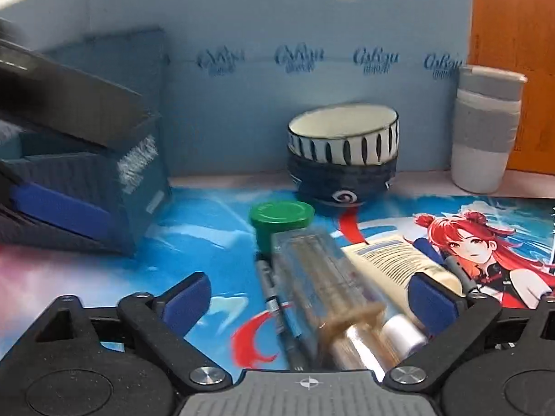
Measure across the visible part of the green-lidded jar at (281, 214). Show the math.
True size ≈ 4.4 cm
Opposite edges: (255, 235), (300, 201)
Apparent size = sqrt((300 - 255)^2 + (235 - 201)^2) = 56 px
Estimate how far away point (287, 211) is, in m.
0.250
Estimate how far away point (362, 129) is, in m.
0.327
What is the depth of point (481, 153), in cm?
35.2
